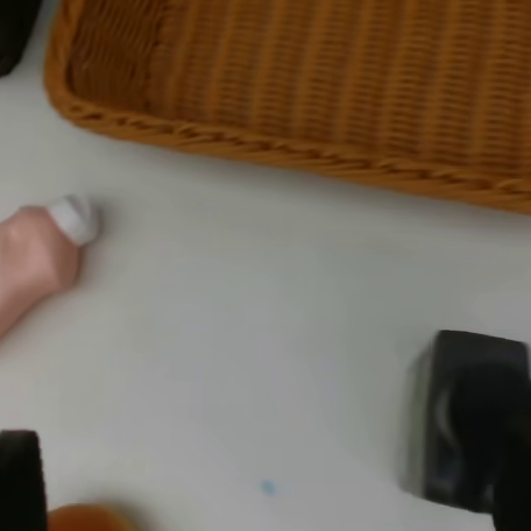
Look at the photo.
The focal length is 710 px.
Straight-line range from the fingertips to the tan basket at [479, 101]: 36 cm.
